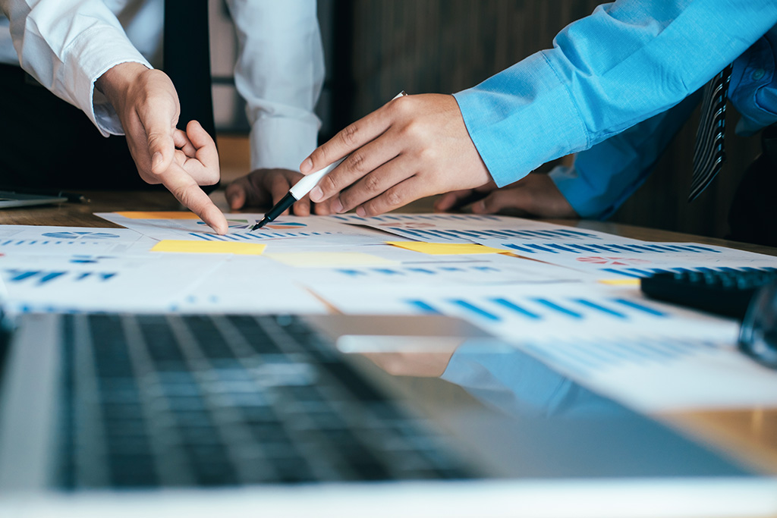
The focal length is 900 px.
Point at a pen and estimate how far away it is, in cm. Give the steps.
Position in the image: (302, 188)
Opposite edges: (251, 230), (405, 95)
Span in the image = √((405 - 251)² + (230 - 95)²) = 205 px
Actual span ≈ 15.4 cm
Depth = focal length · actual span / span in the image = 900 · 15.4 / 205 = 67.6 cm
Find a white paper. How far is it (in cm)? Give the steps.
Position in the image: (475, 229)
Opposite edges: (330, 218), (636, 240)
Span in the image = √((636 - 330)² + (240 - 218)²) = 307 px
Actual span ≈ 25.2 cm
Depth = focal length · actual span / span in the image = 900 · 25.2 / 307 = 73.9 cm
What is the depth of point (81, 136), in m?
1.068
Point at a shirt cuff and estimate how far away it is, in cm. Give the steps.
Position in the image: (522, 119)
Opposite edges: (473, 140), (570, 97)
Span in the image = √((570 - 473)² + (140 - 97)²) = 106 px
Actual span ≈ 7.7 cm
Depth = focal length · actual span / span in the image = 900 · 7.7 / 106 = 65.4 cm
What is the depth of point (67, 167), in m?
1.087
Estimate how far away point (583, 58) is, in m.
0.636
